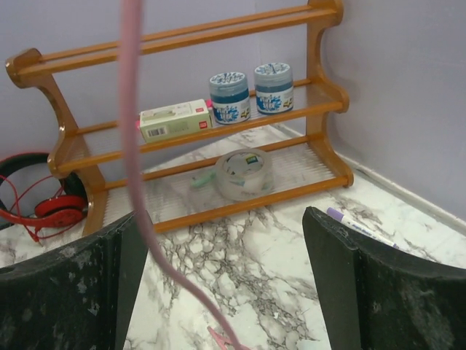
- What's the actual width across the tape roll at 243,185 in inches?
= 4.3
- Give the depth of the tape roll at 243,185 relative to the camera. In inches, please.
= 20.3
